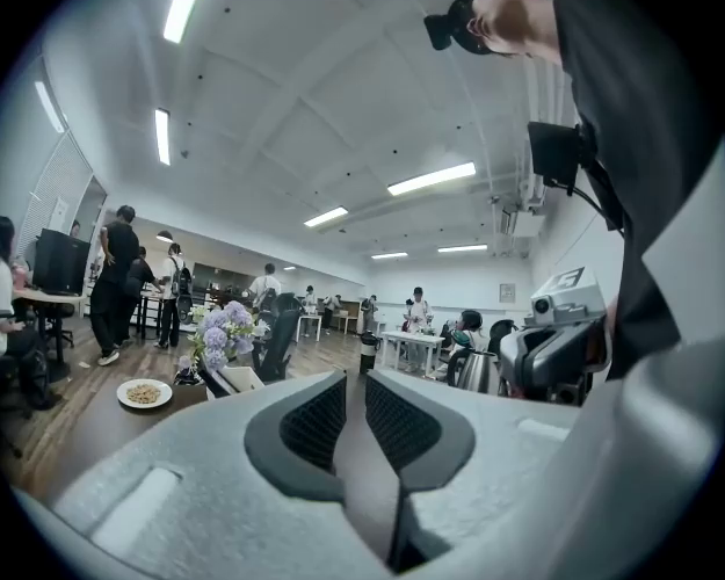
Range to point column 231, row 182? 3.20 metres, roughly.
Compared to point column 350, row 432, how much farther from the lens is point column 465, row 377? Close to 0.15 metres.
Judging from the image, how far is point column 485, row 386 from point column 295, row 252? The distance is about 5.31 metres.
So how far away from us is point column 485, row 386 in this picture? Maybe 0.47 metres.
For point column 295, row 252 and point column 233, row 193, which is farther from the camera? I'd go with point column 295, row 252.
